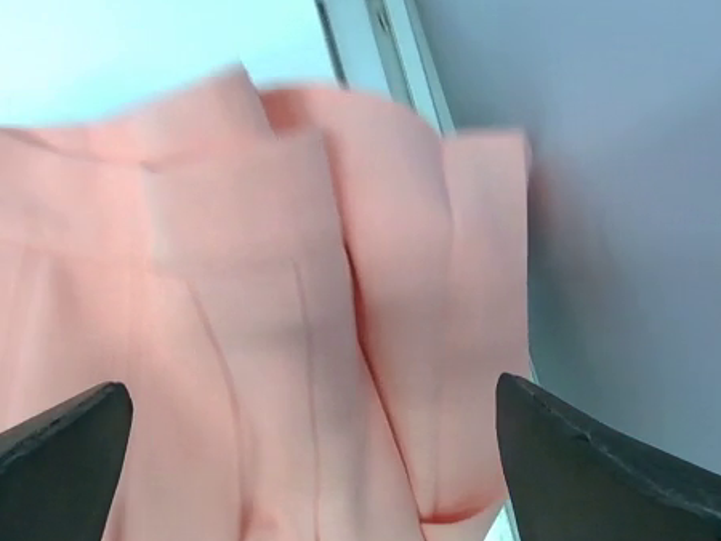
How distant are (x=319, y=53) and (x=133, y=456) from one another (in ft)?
0.663

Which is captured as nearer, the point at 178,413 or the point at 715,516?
the point at 715,516

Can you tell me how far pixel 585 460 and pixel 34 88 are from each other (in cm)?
29.8

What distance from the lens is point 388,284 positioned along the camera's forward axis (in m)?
0.248

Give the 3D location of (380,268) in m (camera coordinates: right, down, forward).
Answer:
(0.008, -0.001, 0.247)

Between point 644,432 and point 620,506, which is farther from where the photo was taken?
point 644,432

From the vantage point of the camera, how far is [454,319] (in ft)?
0.819

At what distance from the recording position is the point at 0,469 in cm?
8.8

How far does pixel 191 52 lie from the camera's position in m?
0.304

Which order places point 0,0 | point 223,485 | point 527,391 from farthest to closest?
1. point 0,0
2. point 223,485
3. point 527,391

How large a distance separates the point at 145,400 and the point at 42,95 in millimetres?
158

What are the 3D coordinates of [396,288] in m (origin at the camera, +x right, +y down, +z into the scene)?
(0.014, 0.007, 0.248)

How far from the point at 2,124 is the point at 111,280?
0.108 metres

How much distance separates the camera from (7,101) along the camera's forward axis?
29.5 cm

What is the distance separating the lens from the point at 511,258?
0.253 metres

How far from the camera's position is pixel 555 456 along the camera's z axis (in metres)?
0.109

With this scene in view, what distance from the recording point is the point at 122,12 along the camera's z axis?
30.4 centimetres
